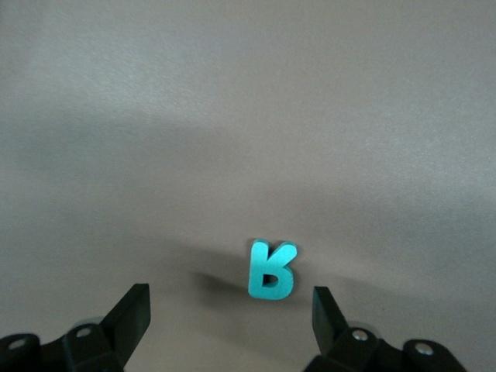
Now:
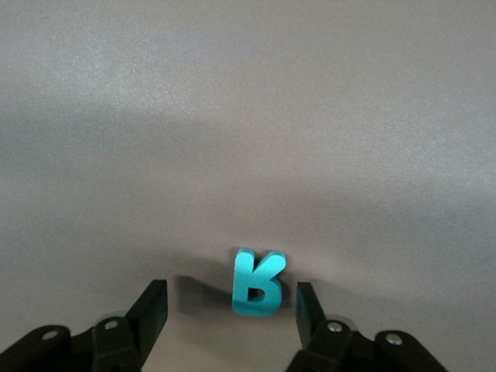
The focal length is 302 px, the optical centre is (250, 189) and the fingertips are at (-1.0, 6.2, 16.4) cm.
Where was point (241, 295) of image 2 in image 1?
[256, 281]
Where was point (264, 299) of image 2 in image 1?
[278, 284]
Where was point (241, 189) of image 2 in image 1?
[256, 186]
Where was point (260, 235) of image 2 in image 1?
[274, 228]
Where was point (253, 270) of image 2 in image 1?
[268, 259]
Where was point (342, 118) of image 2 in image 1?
[347, 123]
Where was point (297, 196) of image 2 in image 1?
[307, 192]
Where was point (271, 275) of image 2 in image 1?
[284, 263]
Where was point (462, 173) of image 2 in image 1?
[457, 172]
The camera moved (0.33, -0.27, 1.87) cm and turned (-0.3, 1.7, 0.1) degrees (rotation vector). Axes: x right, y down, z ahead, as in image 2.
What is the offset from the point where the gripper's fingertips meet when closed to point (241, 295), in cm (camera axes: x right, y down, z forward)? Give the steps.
Same point in image 1: (256, 281)
Lens distortion: small
Corrected for the turn = (256, 281) rotated by (0.3, -1.7, -0.1) degrees = (247, 279)
Shift in y = 279 − 295 = -16 px
Pixels from centre = 279 − 189 = 90 px
Depth = (focal length × move down − pixels from centre × move ahead) ÷ shift = (302 × (-0.27) − 90 × 1.87) ÷ (-16) = (-81.54 − 168.3) ÷ (-16) = -249.84 ÷ (-16) = 15.6 cm
Right of the camera = (x − centre x) × depth ÷ focal length = (241 − 250) × 15.6 ÷ 302 = -0.5 cm
Down from the camera = (y − centre y) × depth ÷ focal length = (295 − 189) × 15.6 ÷ 302 = 5.5 cm
Offset = (right, down, depth) − fingertips = (-0.5, 5.5, 15.6) − (-1.0, 6.2, 16.4) = (0.5, -0.7, -0.8) cm
If I closed now, would that point be between the fingertips? yes
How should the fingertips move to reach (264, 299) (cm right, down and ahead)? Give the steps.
Same point in image 1: (278, 284)
Lens distortion: small
Corrected for the turn = (278, 284) rotated by (0.3, -1.7, -0.1) degrees = (269, 282)
Shift in y = 282 − 299 = -17 px
Pixels from centre = 282 − 189 = 93 px
Depth = (focal length × move down − pixels from centre × move ahead) ÷ shift = (302 × (-0.27) − 93 × 1.87) ÷ (-17) = (-81.54 − 173.91) ÷ (-17) = -255.45 ÷ (-17) = 15.0 cm
Right of the camera = (x − centre x) × depth ÷ focal length = (264 − 250) × 15.0 ÷ 302 = 0.7 cm
Down from the camera = (y − centre y) × depth ÷ focal length = (299 − 189) × 15.0 ÷ 302 = 5.5 cm
Offset = (right, down, depth) − fingertips = (0.7, 5.5, 15.0) − (-1.0, 6.2, 16.4) = (1.7, -0.7, -1.4) cm
If I closed now, would that point be between the fingertips? yes
